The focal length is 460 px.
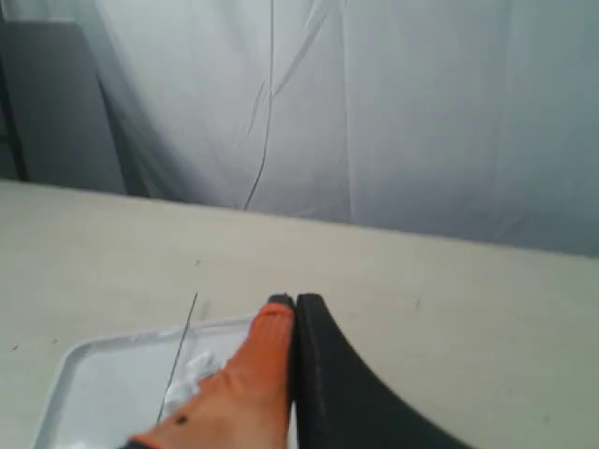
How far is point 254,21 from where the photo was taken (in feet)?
2.701

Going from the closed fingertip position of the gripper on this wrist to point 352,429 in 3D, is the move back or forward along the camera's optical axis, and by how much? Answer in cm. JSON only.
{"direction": "back", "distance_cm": 5.7}

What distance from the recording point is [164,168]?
3.671ft

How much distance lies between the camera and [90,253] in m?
0.718

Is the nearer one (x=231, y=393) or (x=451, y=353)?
(x=231, y=393)

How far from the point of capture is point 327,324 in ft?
0.324

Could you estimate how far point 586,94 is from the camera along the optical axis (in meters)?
0.653

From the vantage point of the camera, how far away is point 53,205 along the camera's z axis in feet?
2.976

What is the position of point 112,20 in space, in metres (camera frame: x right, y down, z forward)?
(-0.375, -0.375, 0.942)

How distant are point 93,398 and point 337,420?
1.488 ft

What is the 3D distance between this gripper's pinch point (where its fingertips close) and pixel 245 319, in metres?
0.435

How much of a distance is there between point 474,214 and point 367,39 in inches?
13.67

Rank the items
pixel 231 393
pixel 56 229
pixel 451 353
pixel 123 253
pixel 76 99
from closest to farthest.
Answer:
pixel 231 393, pixel 451 353, pixel 123 253, pixel 56 229, pixel 76 99

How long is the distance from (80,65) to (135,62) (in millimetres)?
355

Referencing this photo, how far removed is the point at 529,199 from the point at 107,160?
112.0cm

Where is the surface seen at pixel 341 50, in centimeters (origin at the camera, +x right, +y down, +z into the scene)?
(7.3, -26.0, 78.1)

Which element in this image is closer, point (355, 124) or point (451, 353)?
point (451, 353)

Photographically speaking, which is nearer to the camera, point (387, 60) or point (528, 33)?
point (528, 33)

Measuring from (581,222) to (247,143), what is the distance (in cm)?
60.7

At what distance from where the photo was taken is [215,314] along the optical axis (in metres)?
0.558

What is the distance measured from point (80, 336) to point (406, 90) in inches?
23.27

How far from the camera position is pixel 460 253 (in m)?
0.662

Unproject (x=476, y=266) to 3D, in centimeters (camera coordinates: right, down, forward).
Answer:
(24.3, 8.3, 62.9)

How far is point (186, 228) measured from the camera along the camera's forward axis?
781mm

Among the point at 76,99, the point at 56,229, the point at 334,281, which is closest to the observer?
the point at 334,281

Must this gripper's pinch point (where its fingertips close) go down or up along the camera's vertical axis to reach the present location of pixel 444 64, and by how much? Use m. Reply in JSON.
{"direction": "up", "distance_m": 0.250}

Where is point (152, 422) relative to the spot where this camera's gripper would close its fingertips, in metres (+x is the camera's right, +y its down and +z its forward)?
(-0.129, 0.161, 0.293)
